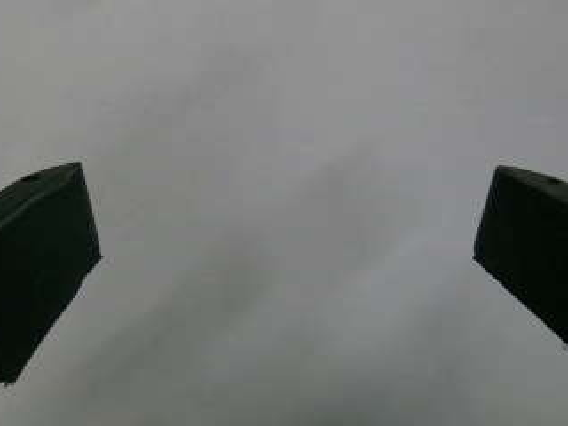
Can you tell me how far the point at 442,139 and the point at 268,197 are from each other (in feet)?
0.281

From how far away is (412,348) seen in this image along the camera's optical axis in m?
0.148

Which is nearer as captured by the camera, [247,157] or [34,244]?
[34,244]

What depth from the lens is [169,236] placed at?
0.503ft

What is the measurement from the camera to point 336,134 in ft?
0.578

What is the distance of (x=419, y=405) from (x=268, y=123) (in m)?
0.128

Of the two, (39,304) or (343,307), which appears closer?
(39,304)

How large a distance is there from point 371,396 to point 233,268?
0.228 feet

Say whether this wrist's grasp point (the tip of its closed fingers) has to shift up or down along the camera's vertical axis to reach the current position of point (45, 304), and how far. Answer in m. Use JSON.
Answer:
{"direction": "down", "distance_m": 0.021}

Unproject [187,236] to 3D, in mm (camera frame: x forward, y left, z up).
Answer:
(154, 39, -10)

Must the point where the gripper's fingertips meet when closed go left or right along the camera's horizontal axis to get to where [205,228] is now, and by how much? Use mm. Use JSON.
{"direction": "left", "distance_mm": 32}

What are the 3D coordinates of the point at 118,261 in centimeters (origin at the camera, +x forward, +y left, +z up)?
(14.8, 6.5, -1.9)

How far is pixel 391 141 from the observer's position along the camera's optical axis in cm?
17.7

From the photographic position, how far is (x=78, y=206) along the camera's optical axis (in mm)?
79

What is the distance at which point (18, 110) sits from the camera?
16.5 centimetres

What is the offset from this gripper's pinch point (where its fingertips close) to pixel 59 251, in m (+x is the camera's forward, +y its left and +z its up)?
(-0.035, 0.043, -0.012)

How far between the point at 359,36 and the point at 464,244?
0.113 metres

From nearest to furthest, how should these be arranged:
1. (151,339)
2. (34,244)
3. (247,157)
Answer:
(34,244)
(151,339)
(247,157)

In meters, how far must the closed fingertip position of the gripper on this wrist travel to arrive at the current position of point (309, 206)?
0.057

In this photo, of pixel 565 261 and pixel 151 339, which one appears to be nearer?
pixel 565 261

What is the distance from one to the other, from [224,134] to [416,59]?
10.3 cm

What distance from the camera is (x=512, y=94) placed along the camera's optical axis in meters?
0.192

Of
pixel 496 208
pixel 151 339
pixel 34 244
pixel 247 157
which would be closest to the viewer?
pixel 34 244

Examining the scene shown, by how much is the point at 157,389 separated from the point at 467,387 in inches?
4.48

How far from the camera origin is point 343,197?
16.6 cm

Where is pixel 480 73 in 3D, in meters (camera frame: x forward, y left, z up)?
(0.195, -0.097, 0.069)

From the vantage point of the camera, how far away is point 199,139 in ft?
0.554
